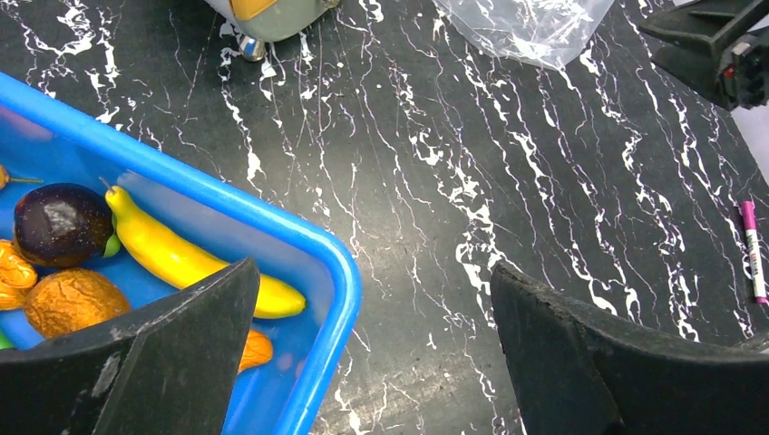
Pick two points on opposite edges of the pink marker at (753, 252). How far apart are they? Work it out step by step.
Actual span ≈ 14.2 cm
Edges: (746, 201), (761, 303)
Span in the image = √((761 − 746)² + (303 − 201)²) = 103 px
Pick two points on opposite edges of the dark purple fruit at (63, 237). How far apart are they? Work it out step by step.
Actual span ≈ 6.1 cm
Edges: (63, 183), (63, 268)
Span in the image = 268 − 183 = 85 px
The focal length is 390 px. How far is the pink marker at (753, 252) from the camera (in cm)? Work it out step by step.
Depth = focal length × actual span / span in the image = 390 × 14.2 / 103 = 53.8 cm
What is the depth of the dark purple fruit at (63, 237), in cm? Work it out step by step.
Depth = focal length × actual span / span in the image = 390 × 6.1 / 85 = 28.0 cm
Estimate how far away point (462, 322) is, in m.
0.40
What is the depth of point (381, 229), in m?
0.40
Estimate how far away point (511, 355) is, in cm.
12.6
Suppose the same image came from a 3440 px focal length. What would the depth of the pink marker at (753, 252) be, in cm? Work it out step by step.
Depth = focal length × actual span / span in the image = 3440 × 14.2 / 103 = 474.3 cm
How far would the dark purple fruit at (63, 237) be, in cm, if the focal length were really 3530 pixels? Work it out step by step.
Depth = focal length × actual span / span in the image = 3530 × 6.1 / 85 = 253.3 cm
